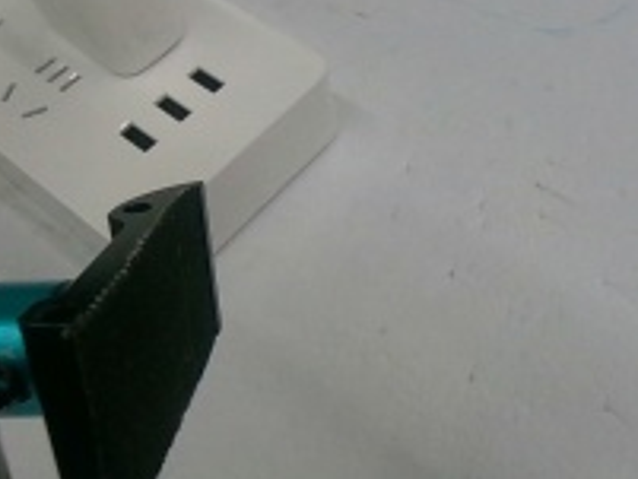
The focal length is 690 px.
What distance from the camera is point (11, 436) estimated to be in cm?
19.8

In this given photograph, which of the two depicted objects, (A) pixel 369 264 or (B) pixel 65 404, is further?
(A) pixel 369 264

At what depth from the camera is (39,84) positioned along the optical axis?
0.227 m

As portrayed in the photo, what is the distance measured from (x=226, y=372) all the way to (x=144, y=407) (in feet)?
0.367

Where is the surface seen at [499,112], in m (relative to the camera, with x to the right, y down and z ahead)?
(0.063, -0.044, 0.234)

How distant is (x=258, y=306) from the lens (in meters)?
0.208

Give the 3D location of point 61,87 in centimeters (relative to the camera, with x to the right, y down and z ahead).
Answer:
(-7.8, -4.7, 22.5)

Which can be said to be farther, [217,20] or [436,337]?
[217,20]

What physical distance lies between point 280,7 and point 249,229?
10.2 centimetres

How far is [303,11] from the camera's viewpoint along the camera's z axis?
10.76 inches

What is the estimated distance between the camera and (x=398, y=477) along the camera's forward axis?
176 mm

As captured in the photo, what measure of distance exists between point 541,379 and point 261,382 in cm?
7.8

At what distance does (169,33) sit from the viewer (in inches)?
8.74

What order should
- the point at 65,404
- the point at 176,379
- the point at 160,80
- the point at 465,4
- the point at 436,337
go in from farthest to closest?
the point at 465,4, the point at 160,80, the point at 436,337, the point at 176,379, the point at 65,404

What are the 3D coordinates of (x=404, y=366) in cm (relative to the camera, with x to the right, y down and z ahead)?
(2.4, 3.6, 19.2)

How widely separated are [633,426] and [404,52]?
153mm

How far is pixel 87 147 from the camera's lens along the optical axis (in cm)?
21.0

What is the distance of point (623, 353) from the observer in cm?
18.4

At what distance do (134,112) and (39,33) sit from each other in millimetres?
52

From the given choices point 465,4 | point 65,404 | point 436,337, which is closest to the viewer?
point 65,404

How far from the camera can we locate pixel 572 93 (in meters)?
0.234

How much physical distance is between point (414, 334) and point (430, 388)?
17 mm

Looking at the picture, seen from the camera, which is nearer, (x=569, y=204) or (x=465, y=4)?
(x=569, y=204)
